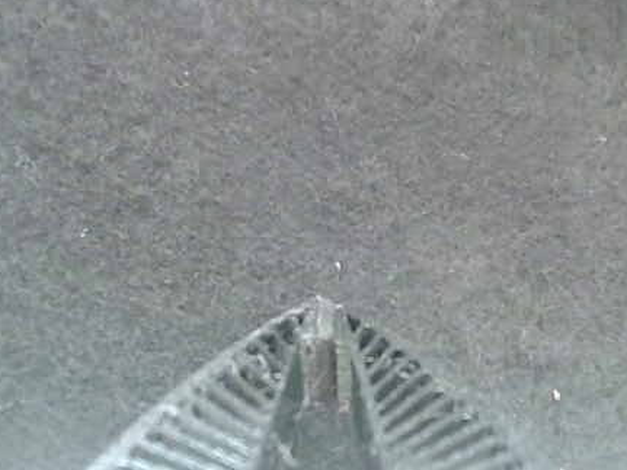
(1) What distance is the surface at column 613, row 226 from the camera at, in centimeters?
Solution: 14.9 centimeters
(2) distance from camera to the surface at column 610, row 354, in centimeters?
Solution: 14.6 centimeters
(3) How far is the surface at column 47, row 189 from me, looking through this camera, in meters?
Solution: 0.173 meters
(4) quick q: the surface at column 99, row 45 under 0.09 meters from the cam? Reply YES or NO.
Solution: NO
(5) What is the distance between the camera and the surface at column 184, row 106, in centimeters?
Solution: 17.0 centimeters
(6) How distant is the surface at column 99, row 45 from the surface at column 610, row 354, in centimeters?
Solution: 14.7 centimeters
